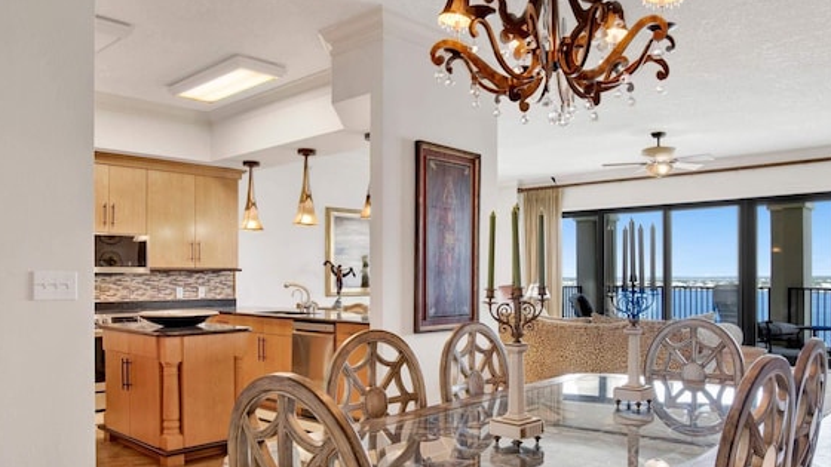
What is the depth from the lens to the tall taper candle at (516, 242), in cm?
177.5
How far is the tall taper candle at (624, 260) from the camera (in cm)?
243.2
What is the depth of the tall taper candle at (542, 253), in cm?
191.6
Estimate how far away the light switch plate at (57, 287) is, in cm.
254.8
